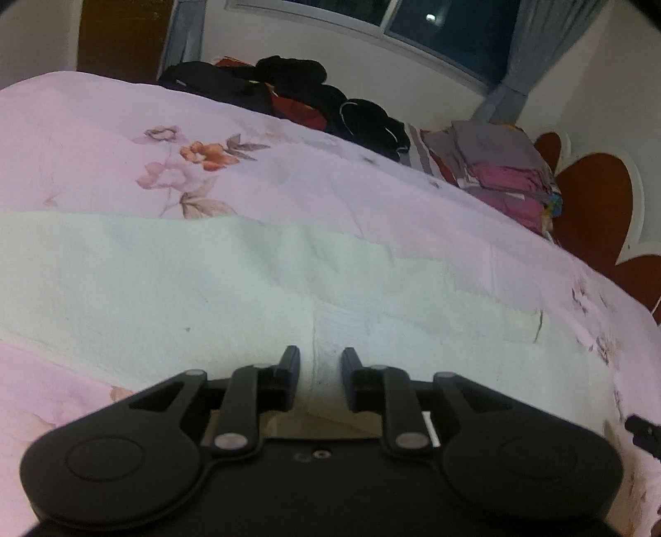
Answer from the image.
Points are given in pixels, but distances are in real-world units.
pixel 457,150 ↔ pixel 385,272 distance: 53.0 in.
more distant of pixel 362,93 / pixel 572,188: Pixel 362,93.
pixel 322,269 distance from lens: 9.0 in.
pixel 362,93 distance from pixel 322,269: 66.5 in.
